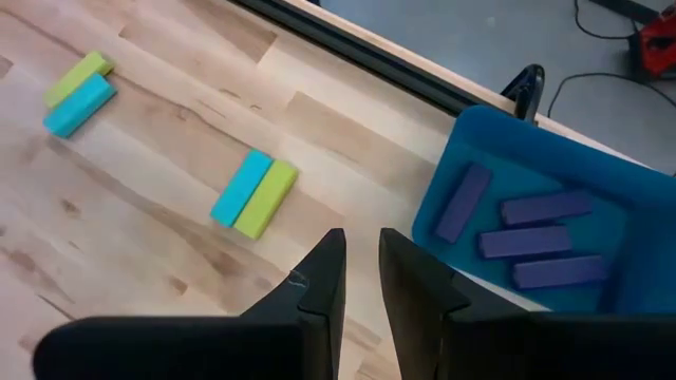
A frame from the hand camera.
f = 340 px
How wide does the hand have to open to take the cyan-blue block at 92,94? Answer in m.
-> 0.028 metres.
